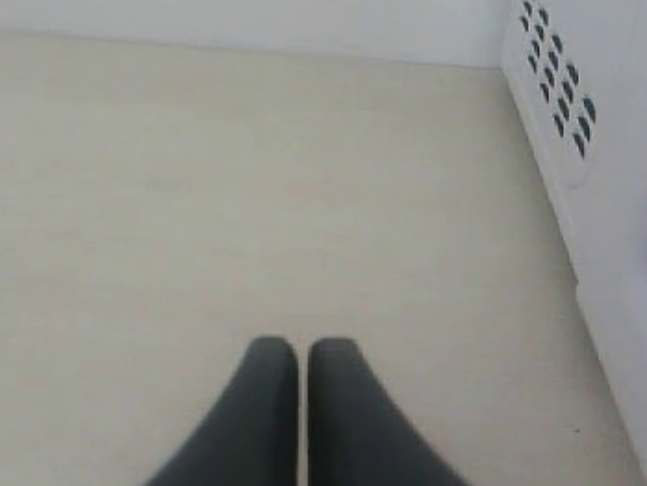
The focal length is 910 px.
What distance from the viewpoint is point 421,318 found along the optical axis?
438mm

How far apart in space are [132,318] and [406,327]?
0.13m

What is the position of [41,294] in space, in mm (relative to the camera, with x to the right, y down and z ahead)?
(-134, 24, 435)

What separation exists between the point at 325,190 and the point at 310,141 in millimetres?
57

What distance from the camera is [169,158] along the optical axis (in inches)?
21.43

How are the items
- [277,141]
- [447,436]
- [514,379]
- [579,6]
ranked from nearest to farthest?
[447,436]
[514,379]
[579,6]
[277,141]

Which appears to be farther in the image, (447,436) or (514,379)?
(514,379)

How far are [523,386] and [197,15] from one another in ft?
1.26

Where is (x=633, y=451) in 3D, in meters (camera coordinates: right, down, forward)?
(0.125, 0.084, 0.378)

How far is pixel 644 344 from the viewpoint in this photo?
345 millimetres

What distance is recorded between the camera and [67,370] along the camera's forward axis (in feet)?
1.30

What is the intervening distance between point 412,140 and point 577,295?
17.8 centimetres

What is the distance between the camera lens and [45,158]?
536 millimetres

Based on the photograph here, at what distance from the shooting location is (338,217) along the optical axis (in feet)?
1.65

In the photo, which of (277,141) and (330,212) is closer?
(330,212)

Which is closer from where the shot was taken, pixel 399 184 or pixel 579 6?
pixel 579 6

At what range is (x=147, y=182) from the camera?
52.2cm

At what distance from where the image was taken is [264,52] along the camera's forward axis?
26.67 inches

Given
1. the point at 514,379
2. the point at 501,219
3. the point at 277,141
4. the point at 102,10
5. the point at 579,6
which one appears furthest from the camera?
the point at 102,10

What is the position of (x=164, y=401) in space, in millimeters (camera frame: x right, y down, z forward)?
(-67, 66, 384)

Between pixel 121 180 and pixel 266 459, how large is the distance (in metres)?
0.46

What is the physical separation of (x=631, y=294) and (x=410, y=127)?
0.838 feet

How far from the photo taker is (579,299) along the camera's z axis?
0.44 m
